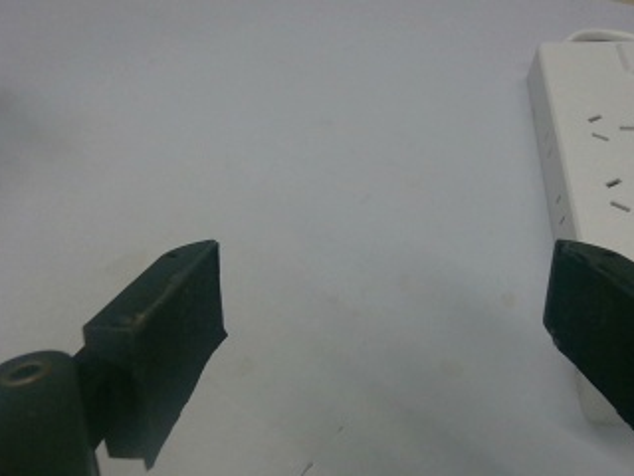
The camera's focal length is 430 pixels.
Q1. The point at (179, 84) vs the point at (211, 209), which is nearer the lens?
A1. point at (211, 209)

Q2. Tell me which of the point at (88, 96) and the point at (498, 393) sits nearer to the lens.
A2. point at (498, 393)

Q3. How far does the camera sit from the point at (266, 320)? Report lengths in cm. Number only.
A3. 20.4

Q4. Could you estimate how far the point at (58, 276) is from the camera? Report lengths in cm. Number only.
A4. 23.6

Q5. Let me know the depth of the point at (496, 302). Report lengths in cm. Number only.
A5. 19.1

